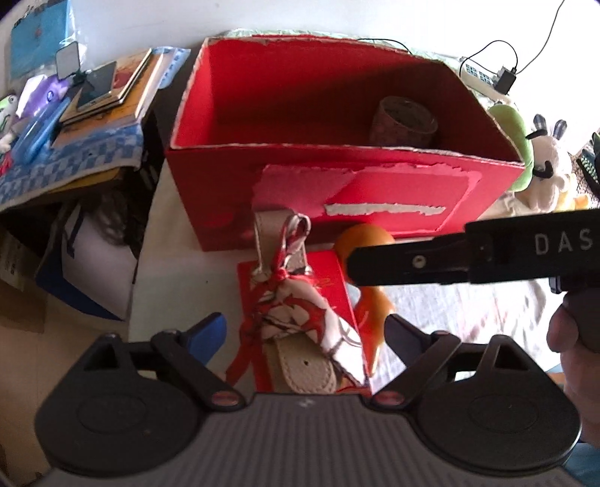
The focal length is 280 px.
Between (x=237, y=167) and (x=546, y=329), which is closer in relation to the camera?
(x=237, y=167)

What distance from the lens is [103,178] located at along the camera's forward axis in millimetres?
311

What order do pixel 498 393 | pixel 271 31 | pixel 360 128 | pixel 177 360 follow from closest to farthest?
pixel 498 393, pixel 177 360, pixel 360 128, pixel 271 31

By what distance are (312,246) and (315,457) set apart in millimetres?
224

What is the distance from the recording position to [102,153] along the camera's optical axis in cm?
30.9

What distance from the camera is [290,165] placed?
16.9 centimetres

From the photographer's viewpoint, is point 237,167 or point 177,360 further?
point 237,167

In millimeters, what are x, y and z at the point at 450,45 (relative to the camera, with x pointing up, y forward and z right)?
(526, 520, 360)

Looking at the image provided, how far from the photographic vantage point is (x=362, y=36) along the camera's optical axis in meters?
0.55

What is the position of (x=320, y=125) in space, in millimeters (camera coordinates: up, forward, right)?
(169, 362, 11)

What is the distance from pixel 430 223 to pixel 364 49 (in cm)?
21.5

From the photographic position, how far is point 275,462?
0.04 metres

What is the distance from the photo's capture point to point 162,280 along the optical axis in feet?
0.77

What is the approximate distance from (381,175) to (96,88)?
525 mm

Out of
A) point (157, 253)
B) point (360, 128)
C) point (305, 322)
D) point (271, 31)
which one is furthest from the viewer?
point (271, 31)

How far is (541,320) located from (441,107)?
0.33 m

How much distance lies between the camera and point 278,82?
29.4 centimetres

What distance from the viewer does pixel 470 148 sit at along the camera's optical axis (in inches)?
11.11

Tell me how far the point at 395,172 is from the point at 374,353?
0.467ft

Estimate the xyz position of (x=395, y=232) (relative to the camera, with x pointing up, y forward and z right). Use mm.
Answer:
(15, 275, 83)

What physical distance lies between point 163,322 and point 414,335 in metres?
0.21

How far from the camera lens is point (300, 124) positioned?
1.164 feet

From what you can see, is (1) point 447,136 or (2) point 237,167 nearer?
(2) point 237,167
